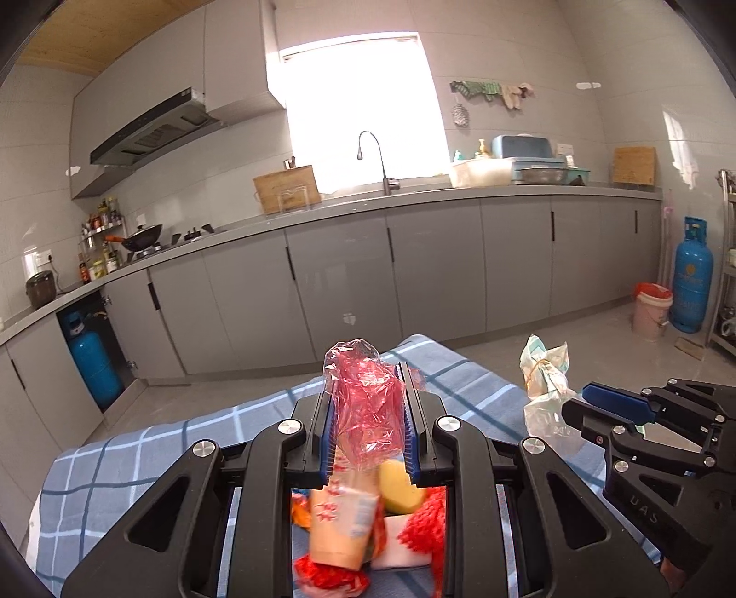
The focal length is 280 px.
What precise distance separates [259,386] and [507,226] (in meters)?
1.434

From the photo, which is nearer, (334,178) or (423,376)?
(423,376)

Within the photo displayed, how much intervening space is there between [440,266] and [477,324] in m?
0.359

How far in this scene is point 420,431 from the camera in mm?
76

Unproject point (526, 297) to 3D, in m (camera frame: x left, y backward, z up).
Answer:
(-0.811, -1.268, 0.023)

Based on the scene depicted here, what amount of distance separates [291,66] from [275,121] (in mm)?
419

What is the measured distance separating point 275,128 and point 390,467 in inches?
71.55

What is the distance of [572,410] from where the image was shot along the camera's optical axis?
12.6 cm

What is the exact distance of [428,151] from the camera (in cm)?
153.4

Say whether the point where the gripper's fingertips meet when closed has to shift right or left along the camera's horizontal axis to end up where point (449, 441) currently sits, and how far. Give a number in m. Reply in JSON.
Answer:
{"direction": "right", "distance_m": 0.024}

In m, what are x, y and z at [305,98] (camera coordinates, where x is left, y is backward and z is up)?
(0.363, -1.400, 1.252)

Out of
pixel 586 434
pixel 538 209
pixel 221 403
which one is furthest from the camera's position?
pixel 221 403

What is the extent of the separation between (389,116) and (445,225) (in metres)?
0.878

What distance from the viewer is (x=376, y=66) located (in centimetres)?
133.6

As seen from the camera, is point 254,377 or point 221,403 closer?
point 221,403

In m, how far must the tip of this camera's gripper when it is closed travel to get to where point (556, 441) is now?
0.150

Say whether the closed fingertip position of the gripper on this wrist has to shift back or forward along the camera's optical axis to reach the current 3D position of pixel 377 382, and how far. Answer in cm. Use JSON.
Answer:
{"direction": "back", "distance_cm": 2.7}

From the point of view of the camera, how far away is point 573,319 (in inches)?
52.75

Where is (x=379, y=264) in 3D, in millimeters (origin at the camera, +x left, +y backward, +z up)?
(-64, -1196, 159)

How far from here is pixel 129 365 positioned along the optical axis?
1354mm

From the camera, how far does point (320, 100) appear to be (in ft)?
4.619

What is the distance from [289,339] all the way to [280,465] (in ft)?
4.271

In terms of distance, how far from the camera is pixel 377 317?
1.281 meters

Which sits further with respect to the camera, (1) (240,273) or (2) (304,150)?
(2) (304,150)

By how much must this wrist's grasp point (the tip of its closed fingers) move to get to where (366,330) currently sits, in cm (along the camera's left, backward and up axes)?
(-0.9, -117.2, -9.8)

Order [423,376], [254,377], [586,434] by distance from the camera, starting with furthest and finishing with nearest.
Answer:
[254,377] > [423,376] > [586,434]

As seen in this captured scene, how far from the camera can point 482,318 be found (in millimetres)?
1301
